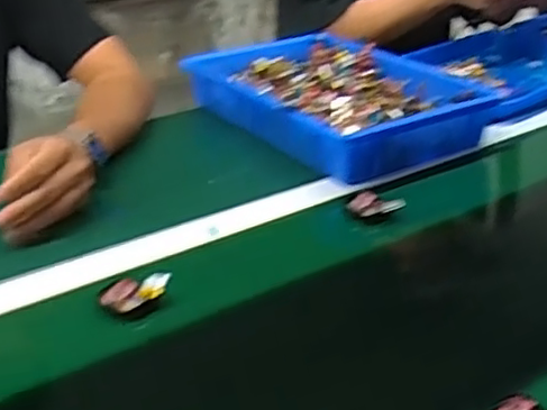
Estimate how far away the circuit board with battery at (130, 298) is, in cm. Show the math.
Opposite edges: (97, 302), (166, 291)
Real span ≈ 5.7 cm
Span in pixels = √((166 - 97)² + (302 - 291)²) = 70 px
Focal length ≈ 710 px
Distance from the camera = focal length × real span / span in pixels = 710 × 5.7 / 70 = 57.8 cm
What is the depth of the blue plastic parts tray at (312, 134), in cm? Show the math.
Opposite edges: (182, 59), (469, 149)
Real span ≈ 38.8 cm
Span in pixels = √((469 - 182)² + (149 - 59)²) = 301 px
Distance from the camera = focal length × real span / span in pixels = 710 × 38.8 / 301 = 91.5 cm
